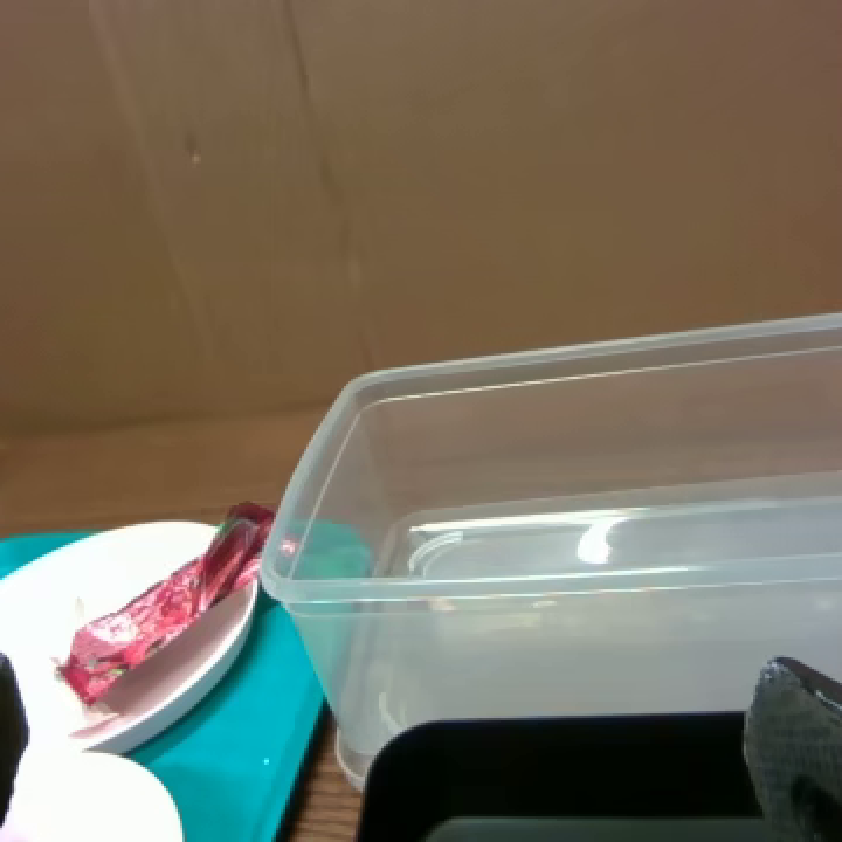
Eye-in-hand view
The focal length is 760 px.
what sideways move puts the gripper in line with the pale pinkish-white plate seen at column 22, row 618? About 21 centimeters left.
How far must the jaws travel forward to reach the level of the pale pinkish-white plate seen at column 22, row 618? 28 centimeters from the fingertips.
